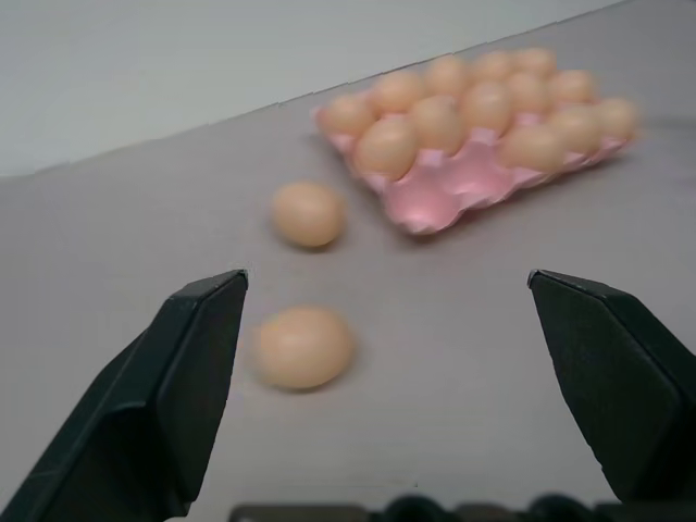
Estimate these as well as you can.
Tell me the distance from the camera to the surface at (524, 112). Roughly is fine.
I'd say 32 cm.
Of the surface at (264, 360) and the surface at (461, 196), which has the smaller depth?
Pretty sure it's the surface at (264, 360).
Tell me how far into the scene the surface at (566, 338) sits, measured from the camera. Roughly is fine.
Looks like 9 cm.
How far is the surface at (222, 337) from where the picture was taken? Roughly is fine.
Depth: 8 cm.
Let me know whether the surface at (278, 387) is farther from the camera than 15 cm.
Yes.
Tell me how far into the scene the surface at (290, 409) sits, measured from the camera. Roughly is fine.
Maybe 20 cm.
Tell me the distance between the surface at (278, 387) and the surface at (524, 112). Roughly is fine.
I get 27 cm.
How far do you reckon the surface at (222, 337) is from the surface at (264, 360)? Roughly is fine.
My estimate is 12 cm.
